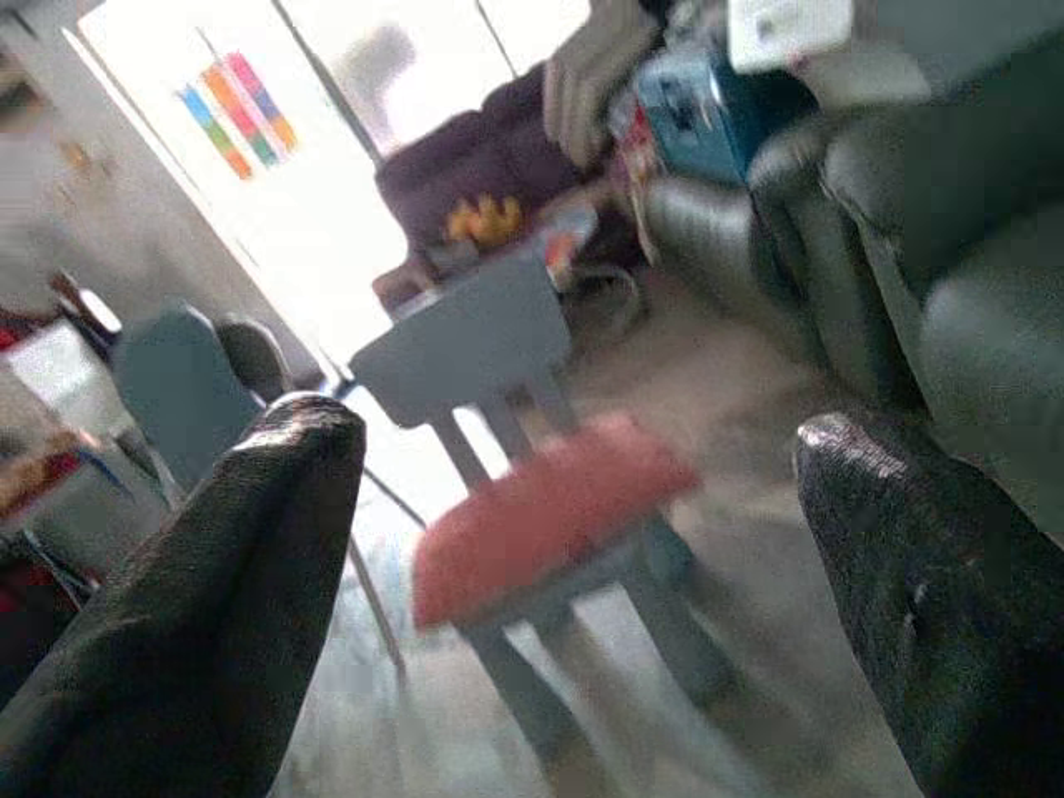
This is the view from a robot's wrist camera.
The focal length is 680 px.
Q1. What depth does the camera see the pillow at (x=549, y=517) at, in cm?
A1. I'd estimate 91 centimeters.

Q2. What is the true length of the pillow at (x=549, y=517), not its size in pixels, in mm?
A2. It's 405 millimeters long.

